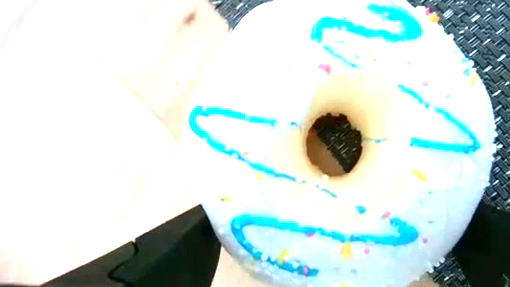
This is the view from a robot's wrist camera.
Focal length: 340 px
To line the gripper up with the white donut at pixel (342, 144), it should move 0.3 centimetres to the right and 2.0 centimetres up.
